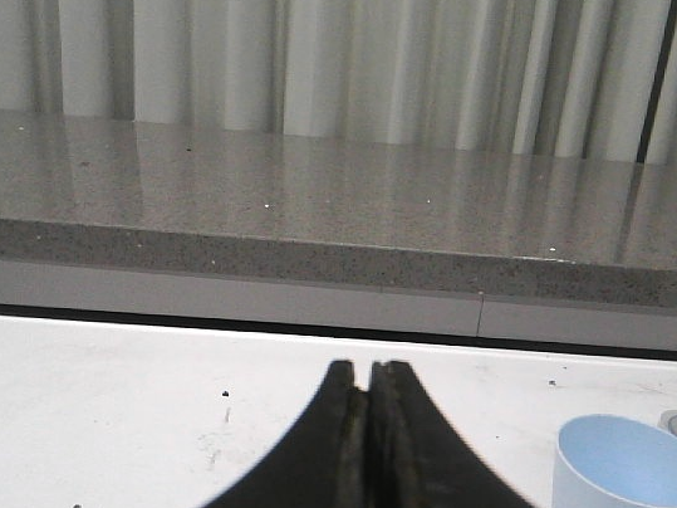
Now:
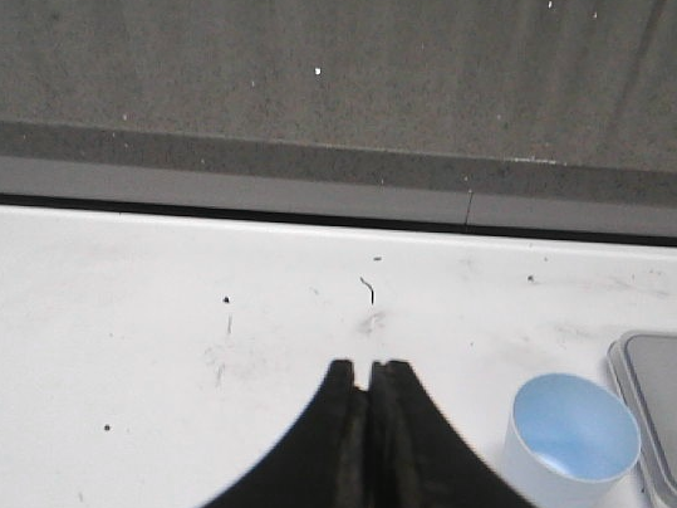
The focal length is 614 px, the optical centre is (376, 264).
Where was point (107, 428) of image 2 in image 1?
[77, 507]
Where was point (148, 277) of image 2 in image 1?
[143, 373]
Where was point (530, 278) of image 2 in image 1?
[551, 382]
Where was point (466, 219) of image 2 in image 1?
[477, 331]
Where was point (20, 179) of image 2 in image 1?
[25, 286]
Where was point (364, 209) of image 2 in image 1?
[373, 317]
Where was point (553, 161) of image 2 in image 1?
[561, 260]
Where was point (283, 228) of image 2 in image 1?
[288, 337]
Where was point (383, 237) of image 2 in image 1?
[393, 345]
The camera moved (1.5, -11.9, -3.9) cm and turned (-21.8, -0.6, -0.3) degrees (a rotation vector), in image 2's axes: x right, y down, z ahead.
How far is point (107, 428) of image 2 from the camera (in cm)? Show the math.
Match in image 1: (77, 507)
Lens distortion: small
Without the rotation = (77, 507) rotated by (21.8, 0.6, 0.3) degrees = (105, 260)
Shift in y = 260 - 428 = -168 px
Pixels from centre = 260 - 264 = -4 px
Depth = (focal length * move down - pixels from centre * move ahead) / shift = (614 * (-11.9) - (-4) * (-3.9)) / (-168) = (-7306.6 - 15.6) / (-168) = -7322.2 / (-168) = 43.6 cm
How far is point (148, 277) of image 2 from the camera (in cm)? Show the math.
Match in image 1: (143, 373)
Lens distortion: small
Without the rotation = (143, 373) rotated by (21.8, 0.6, 0.3) degrees = (149, 135)
Shift in y = 135 - 277 = -142 px
Pixels from centre = 135 - 264 = -129 px
Depth = (focal length * move down - pixels from centre * move ahead) / shift = (614 * (-11.9) - (-129) * (-3.9)) / (-142) = (-7306.6 - 503.1) / (-142) = -7809.7 / (-142) = 55.0 cm
